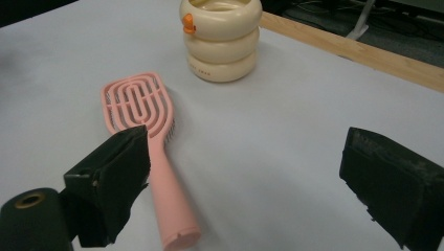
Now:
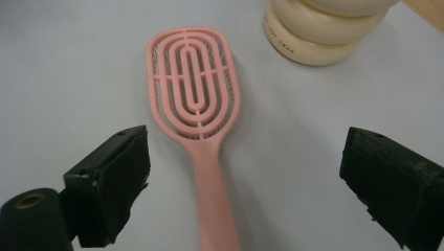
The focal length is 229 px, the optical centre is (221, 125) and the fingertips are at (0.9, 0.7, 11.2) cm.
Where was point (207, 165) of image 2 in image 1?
[156, 157]
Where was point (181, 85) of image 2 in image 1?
[128, 107]
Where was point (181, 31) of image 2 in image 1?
[126, 78]
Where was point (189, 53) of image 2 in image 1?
[132, 88]
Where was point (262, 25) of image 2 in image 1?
[187, 66]
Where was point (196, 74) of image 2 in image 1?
[139, 99]
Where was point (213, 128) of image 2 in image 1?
[155, 128]
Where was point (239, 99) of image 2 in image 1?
[171, 107]
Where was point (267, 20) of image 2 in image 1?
[188, 60]
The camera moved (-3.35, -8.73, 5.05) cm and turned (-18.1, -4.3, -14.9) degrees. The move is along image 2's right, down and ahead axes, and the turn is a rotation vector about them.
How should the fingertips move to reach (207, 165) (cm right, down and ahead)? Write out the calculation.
In image 1: (156, 157)
Lens distortion: small
Without the rotation = (156, 157) rotated by (18.1, 4.3, 14.9) degrees = (177, 69)
Parallax in y = 69 - 165 = -96 px
Pixels from centre = 69 - 125 = -56 px
Depth = (focal length * move down - pixels from centre * move ahead) / parallax = (229 * (-8.73) - (-56) * 5.05) / (-96) = (-1999.17 - (-282.8)) / (-96) = -1716.37 / (-96) = 17.9 cm
Right of the camera = (x - centre x) * depth / focal length = (207 - 221) * 17.9 / 229 = -1.1 cm
Down from the camera = (y - centre y) * depth / focal length = (165 - 125) * 17.9 / 229 = 3.1 cm
From the fingertips = (right, down, depth) - fingertips = (-1.1, 3.1, 17.9) - (0.9, 0.7, 11.2) = (-2.0, 2.4, 6.7) cm
If I closed now, would that point be between the fingertips? no
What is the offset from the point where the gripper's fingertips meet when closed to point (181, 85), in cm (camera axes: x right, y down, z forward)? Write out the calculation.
In image 1: (128, 107)
Lens distortion: small
Without the rotation = (128, 107) rotated by (18.1, 4.3, 14.9) degrees = (158, 8)
Parallax in y = 8 - 85 = -77 px
Pixels from centre = 8 - 125 = -117 px
Depth = (focal length * move down - pixels from centre * move ahead) / parallax = (229 * (-8.73) - (-117) * 5.05) / (-77) = (-1999.17 - (-590.85)) / (-77) = -1408.32 / (-77) = 18.3 cm
Right of the camera = (x - centre x) * depth / focal length = (181 - 221) * 18.3 / 229 = -3.2 cm
Down from the camera = (y - centre y) * depth / focal length = (85 - 125) * 18.3 / 229 = -3.2 cm
From the fingertips = (right, down, depth) - fingertips = (-3.2, -3.2, 18.3) - (0.9, 0.7, 11.2) = (-4.1, -3.9, 7.1) cm
If I closed now, would that point be between the fingertips? no
